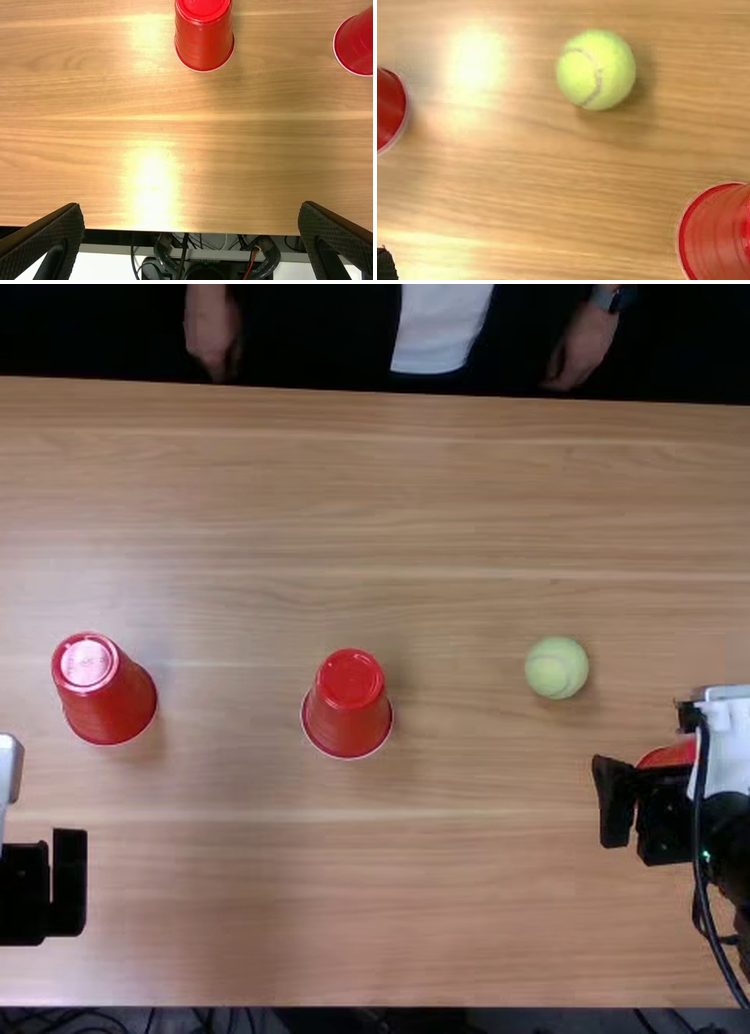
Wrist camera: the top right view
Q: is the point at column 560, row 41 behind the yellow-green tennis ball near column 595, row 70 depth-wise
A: yes
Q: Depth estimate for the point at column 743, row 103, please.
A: 0.330 m
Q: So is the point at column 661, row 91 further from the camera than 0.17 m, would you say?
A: yes
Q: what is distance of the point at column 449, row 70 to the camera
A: 0.374 m
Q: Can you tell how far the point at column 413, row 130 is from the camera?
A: 0.360 m
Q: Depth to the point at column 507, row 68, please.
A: 0.367 m
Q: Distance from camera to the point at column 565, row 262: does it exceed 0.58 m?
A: no
